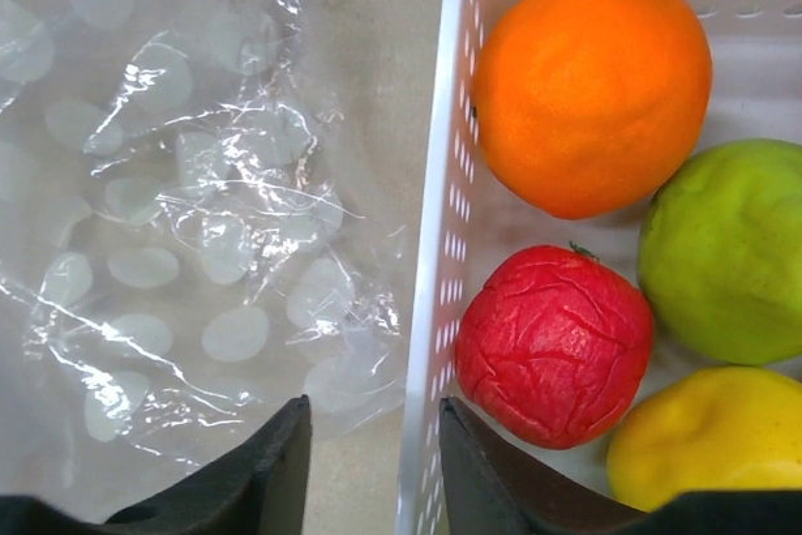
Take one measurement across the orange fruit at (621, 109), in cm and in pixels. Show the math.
True span ≈ 6.5 cm
Edges: (475, 109), (706, 109)
Span in pixels = 706 − 475 = 231 px
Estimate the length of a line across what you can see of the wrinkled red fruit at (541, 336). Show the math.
True span ≈ 5.9 cm
Edges: (480, 292), (631, 401)
Span in pixels = √((631 − 480)² + (401 − 292)²) = 186 px
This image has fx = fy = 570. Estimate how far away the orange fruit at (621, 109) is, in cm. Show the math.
Depth = focal length × true span ÷ span in pixels = 570 × 6.5 ÷ 231 = 16.0 cm
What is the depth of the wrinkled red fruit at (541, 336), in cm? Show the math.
Depth = focal length × true span ÷ span in pixels = 570 × 5.9 ÷ 186 = 18.1 cm
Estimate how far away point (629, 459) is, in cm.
19.2
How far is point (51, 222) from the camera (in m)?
0.283
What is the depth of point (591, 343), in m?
0.171
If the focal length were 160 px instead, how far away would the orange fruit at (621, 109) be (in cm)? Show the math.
Depth = focal length × true span ÷ span in pixels = 160 × 6.5 ÷ 231 = 4.5 cm
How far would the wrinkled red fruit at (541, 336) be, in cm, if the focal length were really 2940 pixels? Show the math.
Depth = focal length × true span ÷ span in pixels = 2940 × 5.9 ÷ 186 = 93.3 cm
